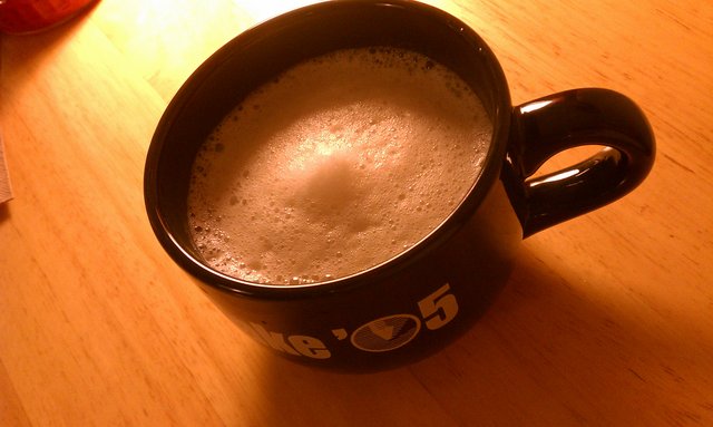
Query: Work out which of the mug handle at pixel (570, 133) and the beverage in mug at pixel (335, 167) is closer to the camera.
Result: The mug handle is nearer the lens.
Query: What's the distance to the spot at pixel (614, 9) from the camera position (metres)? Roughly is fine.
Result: About 0.38 metres.
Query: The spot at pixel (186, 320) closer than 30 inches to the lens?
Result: yes
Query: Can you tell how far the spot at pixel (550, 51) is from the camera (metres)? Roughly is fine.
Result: 0.37 metres from the camera.
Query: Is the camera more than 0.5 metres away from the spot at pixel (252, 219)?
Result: no
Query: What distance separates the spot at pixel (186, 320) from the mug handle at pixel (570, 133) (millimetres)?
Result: 155 millimetres
